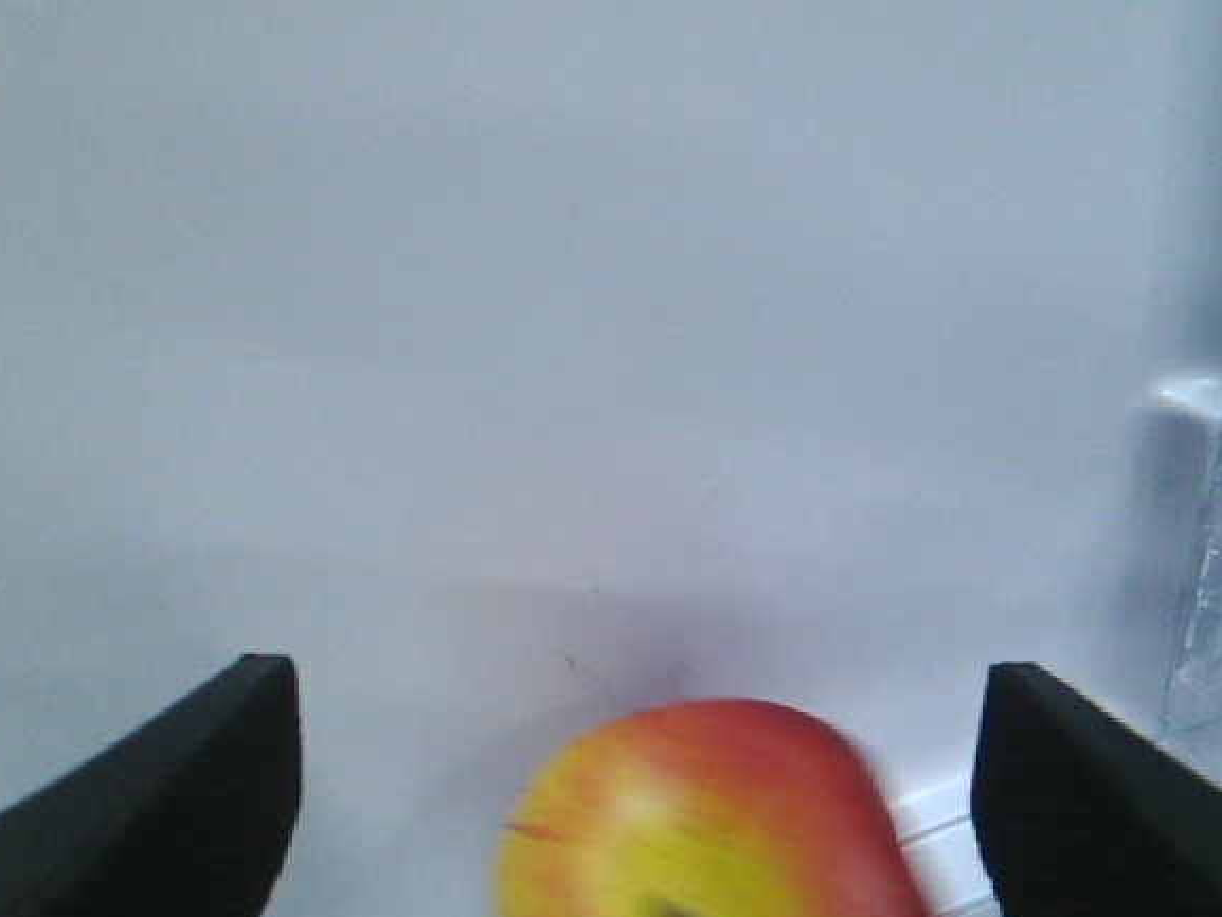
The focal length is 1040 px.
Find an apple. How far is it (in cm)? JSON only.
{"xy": [704, 862], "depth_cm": 16.3}
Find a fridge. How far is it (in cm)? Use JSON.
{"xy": [538, 369], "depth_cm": 18.0}
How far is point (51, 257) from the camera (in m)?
0.155
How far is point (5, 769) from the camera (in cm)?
18.2
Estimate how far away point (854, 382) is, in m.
0.190
